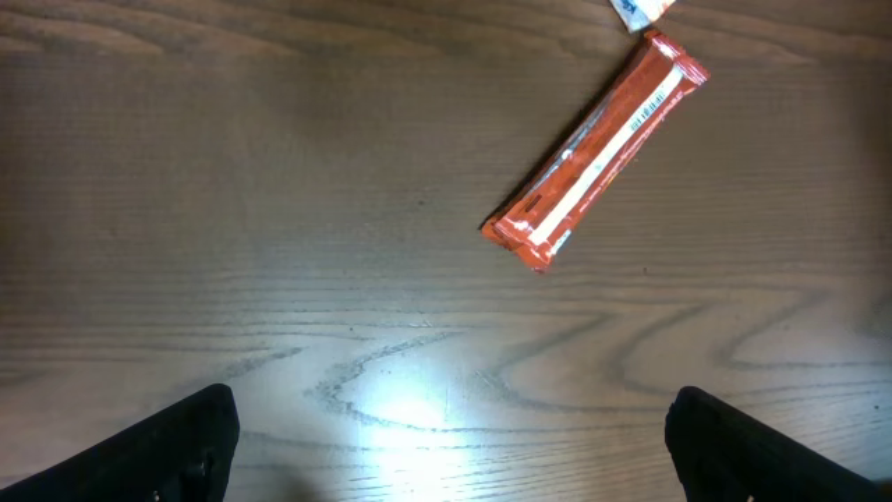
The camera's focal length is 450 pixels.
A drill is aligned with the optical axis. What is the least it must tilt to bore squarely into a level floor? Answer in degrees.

13

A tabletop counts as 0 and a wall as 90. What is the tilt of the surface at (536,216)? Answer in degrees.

8

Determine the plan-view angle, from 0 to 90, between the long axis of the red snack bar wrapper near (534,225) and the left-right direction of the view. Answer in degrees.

50

